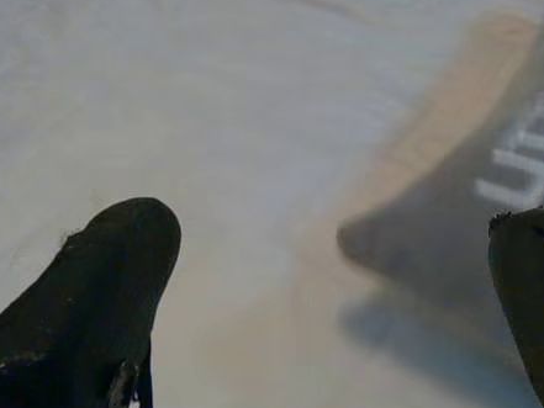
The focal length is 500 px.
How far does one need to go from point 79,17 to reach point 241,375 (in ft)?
1.541

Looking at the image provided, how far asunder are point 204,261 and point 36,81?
0.289 m

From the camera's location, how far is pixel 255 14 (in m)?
0.535

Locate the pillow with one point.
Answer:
(485, 212)

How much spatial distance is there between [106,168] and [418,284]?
271 millimetres

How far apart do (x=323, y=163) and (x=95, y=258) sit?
0.302m

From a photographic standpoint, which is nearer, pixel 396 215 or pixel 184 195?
pixel 396 215

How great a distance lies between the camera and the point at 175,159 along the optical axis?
0.386 meters

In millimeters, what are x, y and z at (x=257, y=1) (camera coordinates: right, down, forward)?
(-16, -222, 555)

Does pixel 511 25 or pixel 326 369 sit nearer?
pixel 326 369

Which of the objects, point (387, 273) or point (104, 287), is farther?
point (387, 273)

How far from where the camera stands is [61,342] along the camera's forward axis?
2.44 inches

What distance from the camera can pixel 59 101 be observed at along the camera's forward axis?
45.5 centimetres

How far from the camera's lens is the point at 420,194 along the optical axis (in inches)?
8.18

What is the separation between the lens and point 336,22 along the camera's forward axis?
507mm

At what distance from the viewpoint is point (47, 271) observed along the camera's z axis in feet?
0.246

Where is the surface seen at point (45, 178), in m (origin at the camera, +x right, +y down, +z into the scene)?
(-0.169, -0.019, 0.385)

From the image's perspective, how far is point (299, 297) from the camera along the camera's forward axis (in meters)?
0.292
